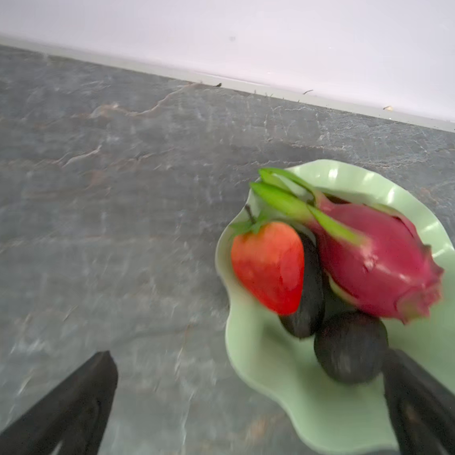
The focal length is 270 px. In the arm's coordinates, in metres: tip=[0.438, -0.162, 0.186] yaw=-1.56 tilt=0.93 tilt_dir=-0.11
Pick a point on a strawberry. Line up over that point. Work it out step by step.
Strawberry: pixel (266, 251)
Spot straight below the gripper: (210, 360)
Error right in the image ≈ 0.032 m
Error up in the image ≈ 0.069 m
Image right, in the arm's axes = (cos(yaw), sin(yaw)) = (cos(-1.56), sin(-1.56)) = (0.011, -1.000)
Image up, in the arm's axes = (-sin(yaw), cos(yaw)) = (1.000, 0.011)
Move = error right * image right + error up * image up = 0.032 * (0.011, -1.000) + 0.069 * (1.000, 0.011) = (0.069, -0.031) m
Goal = tip + move = (0.438, -0.162) + (0.069, -0.031) = (0.507, -0.193) m
Length of the move = sqrt(0.069^2 + (-0.031)^2) = 0.076 m
Lined up already (within 0.02 m)? 0.076 >= 0.02, so no
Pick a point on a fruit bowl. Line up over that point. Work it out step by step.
Fruit bowl: pixel (340, 420)
Spot straight below the gripper: (210, 360)
Error right in the image ≈ 0.093 m
Error up in the image ≈ -0.037 m
Image right, in the arm's axes = (cos(yaw), sin(yaw)) = (cos(-1.56), sin(-1.56)) = (0.011, -1.000)
Image up, in the arm's axes = (-sin(yaw), cos(yaw)) = (1.000, 0.011)
Move = error right * image right + error up * image up = 0.093 * (0.011, -1.000) + (-0.037) * (1.000, 0.011) = (-0.036, -0.093) m
Goal = tip + move = (0.438, -0.162) + (-0.036, -0.093) = (0.402, -0.255) m
Length of the move = sqrt((-0.036)^2 + (-0.093)^2) = 0.100 m
Lined up already (within 0.02 m)? 0.100 >= 0.02, so no
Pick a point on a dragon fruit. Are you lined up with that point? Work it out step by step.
Dragon fruit: pixel (383, 272)
Spot straight below the gripper: (210, 360)
Error right in the image ≈ 0.127 m
Error up in the image ≈ 0.058 m
Image right, in the arm's axes = (cos(yaw), sin(yaw)) = (cos(-1.56), sin(-1.56)) = (0.011, -1.000)
Image up, in the arm's axes = (-sin(yaw), cos(yaw)) = (1.000, 0.011)
Move = error right * image right + error up * image up = 0.127 * (0.011, -1.000) + 0.058 * (1.000, 0.011) = (0.059, -0.126) m
Goal = tip + move = (0.438, -0.162) + (0.059, -0.126) = (0.497, -0.288) m
Length of the move = sqrt(0.059^2 + (-0.126)^2) = 0.139 m
Lined up (within 0.02 m)? 0.139 >= 0.02, so no
